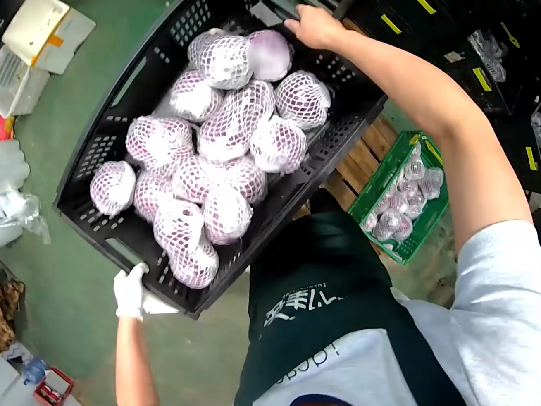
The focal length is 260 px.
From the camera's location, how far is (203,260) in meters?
0.50

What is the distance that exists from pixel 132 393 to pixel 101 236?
0.32 meters

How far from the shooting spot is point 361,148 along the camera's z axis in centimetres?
128.4

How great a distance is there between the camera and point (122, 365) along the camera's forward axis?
0.32m

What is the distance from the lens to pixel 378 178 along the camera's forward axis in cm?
122.2

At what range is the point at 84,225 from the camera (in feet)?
1.36

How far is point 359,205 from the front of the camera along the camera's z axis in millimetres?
1243

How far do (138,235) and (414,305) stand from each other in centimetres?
56.7

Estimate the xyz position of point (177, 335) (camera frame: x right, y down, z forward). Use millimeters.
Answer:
(-650, 944, 1553)

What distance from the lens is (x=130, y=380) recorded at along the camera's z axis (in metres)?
0.30

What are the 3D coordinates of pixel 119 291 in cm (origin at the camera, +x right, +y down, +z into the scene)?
(-28.8, 16.8, 40.2)

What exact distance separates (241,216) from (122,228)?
0.29 m

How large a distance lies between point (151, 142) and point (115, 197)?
0.479 feet

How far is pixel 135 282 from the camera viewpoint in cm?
41.3

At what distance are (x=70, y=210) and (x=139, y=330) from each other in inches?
11.26

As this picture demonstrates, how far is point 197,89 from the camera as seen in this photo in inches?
17.92

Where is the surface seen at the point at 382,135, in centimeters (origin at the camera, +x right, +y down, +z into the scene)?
(62.0, -37.6, 126.9)

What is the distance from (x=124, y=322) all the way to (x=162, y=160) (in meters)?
0.33
